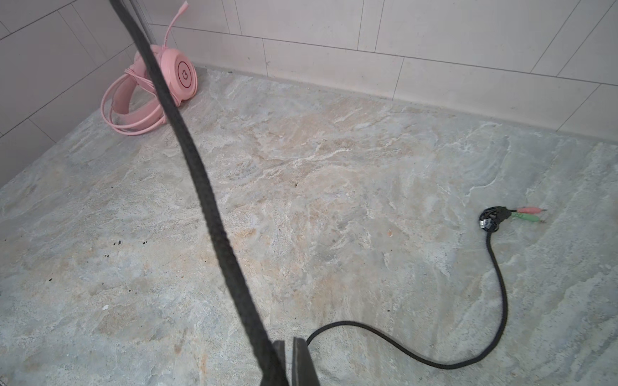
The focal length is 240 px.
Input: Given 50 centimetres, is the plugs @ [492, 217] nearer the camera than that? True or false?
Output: true
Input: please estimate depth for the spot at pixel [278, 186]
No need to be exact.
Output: From where the picture was taken, the spot at pixel [278, 186] is about 44 centimetres away.
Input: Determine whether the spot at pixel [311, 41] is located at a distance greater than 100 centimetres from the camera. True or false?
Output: false
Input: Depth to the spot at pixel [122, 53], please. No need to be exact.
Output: In camera coordinates, the spot at pixel [122, 53] has a depth of 70 centimetres.
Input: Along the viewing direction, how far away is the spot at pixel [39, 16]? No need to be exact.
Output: The distance from the camera to the spot at pixel [39, 16] is 53 centimetres.
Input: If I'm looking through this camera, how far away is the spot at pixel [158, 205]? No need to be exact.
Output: Relative to the camera, the spot at pixel [158, 205] sits at a depth of 42 centimetres.
